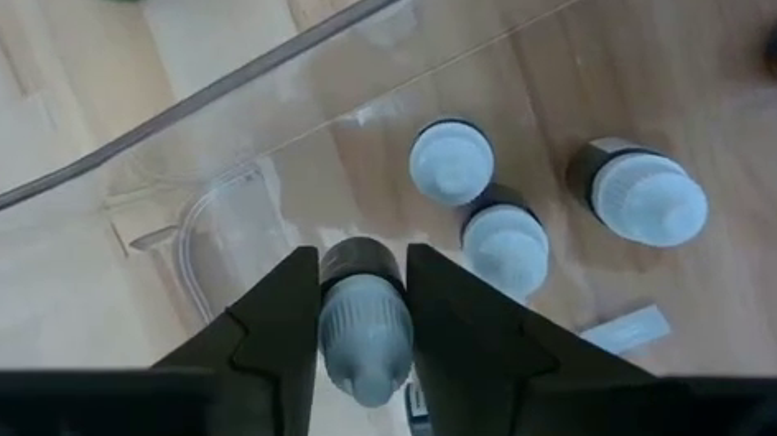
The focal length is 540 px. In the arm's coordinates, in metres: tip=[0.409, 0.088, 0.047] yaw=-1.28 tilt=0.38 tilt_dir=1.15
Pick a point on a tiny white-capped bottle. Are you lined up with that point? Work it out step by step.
Tiny white-capped bottle: pixel (451, 155)
Spot straight below the gripper: (368, 272)
Offset right in the picture ≈ 0.015 m
Offset up in the picture ≈ 0.024 m
Picture right, in the arm's axes = (cos(yaw), sin(yaw)) = (cos(-1.28), sin(-1.28)) = (0.287, -0.958)
Picture up, in the arm's axes = (-sin(yaw), cos(yaw)) = (0.958, 0.287)
Move = offset right * picture right + offset up * picture up = 0.015 * (0.287, -0.958) + 0.024 * (0.958, 0.287) = (0.027, -0.007) m
Goal = tip + move = (0.409, 0.088) + (0.027, -0.007) = (0.436, 0.081) m
Distance to move = sqrt(0.027^2 + (-0.007)^2) = 0.028 m
Lined up (within 0.02 m)? 0.028 >= 0.02, so no
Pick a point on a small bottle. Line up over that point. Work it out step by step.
Small bottle: pixel (637, 190)
Spot straight below the gripper: (368, 272)
Offset right in the picture ≈ 0.051 m
Offset up in the picture ≈ 0.017 m
Picture right, in the arm's axes = (cos(yaw), sin(yaw)) = (cos(-1.28), sin(-1.28)) = (0.287, -0.958)
Picture up, in the arm's axes = (-sin(yaw), cos(yaw)) = (0.958, 0.287)
Move = offset right * picture right + offset up * picture up = 0.051 * (0.287, -0.958) + 0.017 * (0.958, 0.287) = (0.031, -0.044) m
Goal = tip + move = (0.409, 0.088) + (0.031, -0.044) = (0.440, 0.044) m
Distance to move = sqrt(0.031^2 + (-0.044)^2) = 0.054 m
Lined up before moving (within 0.02 m)? 0.054 >= 0.02, so no
